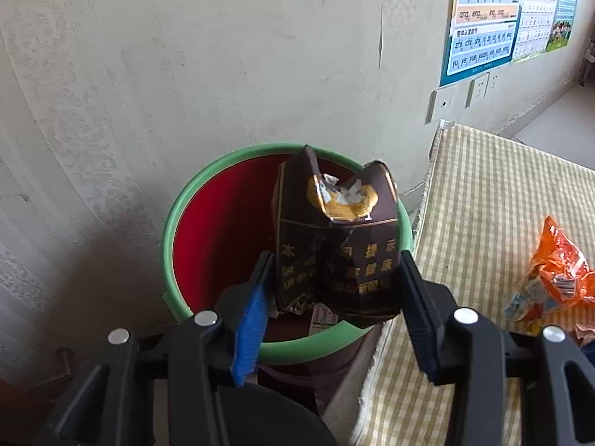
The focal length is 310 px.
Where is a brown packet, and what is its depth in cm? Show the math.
Position in the image: (337, 254)
Edges: (275, 238), (397, 234)
Span in the image = √((397 - 275)² + (238 - 234)²) = 122 px
Physical span ≈ 3.9 cm
Distance from the camera = focal length × physical span / span in the image = 310 × 3.9 / 122 = 9.9 cm
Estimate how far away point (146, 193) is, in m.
0.380
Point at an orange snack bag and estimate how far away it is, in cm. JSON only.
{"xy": [560, 279], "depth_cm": 18.9}
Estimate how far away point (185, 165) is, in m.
0.401
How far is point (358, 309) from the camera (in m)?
0.096
